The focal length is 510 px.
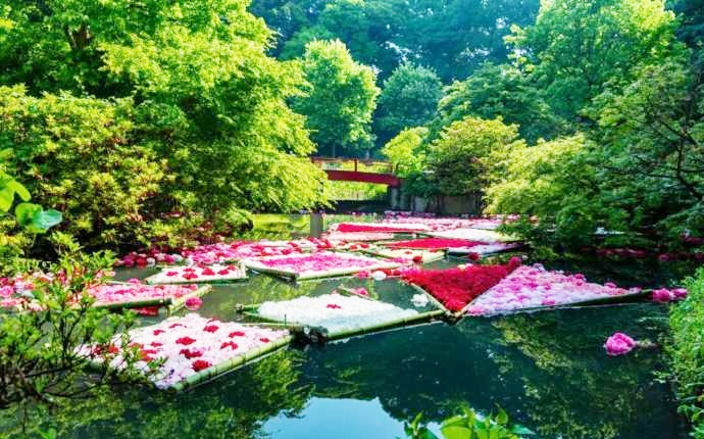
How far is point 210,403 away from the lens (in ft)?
13.8

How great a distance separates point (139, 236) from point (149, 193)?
113 centimetres

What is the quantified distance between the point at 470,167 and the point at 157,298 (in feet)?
71.7

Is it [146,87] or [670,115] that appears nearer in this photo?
[670,115]

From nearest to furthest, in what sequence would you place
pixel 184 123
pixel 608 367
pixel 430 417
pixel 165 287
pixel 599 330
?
1. pixel 430 417
2. pixel 608 367
3. pixel 599 330
4. pixel 165 287
5. pixel 184 123

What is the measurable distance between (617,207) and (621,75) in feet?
64.6

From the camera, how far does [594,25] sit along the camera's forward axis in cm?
2922

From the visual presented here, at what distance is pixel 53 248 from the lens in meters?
10.6

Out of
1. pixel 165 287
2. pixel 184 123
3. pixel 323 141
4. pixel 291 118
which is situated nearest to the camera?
pixel 165 287

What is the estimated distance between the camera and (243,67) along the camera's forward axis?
525 inches

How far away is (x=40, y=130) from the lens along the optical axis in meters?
9.85

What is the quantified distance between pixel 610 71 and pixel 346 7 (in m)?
36.3

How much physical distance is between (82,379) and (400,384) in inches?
113

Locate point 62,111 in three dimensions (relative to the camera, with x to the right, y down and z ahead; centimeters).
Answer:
(-570, -212, 1003)

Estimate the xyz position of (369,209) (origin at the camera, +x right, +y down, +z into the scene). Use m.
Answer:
(1.18, -0.64, 33.72)

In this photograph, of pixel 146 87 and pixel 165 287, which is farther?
pixel 146 87

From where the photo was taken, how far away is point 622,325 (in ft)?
21.7

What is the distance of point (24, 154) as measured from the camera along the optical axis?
9531 mm

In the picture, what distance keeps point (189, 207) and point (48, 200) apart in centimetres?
315

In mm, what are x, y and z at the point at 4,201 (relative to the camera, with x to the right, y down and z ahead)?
(-805, -41, 1180)

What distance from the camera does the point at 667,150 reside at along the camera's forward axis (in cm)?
841

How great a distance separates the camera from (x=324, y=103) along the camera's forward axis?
4441 cm

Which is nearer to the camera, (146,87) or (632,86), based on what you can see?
(632,86)
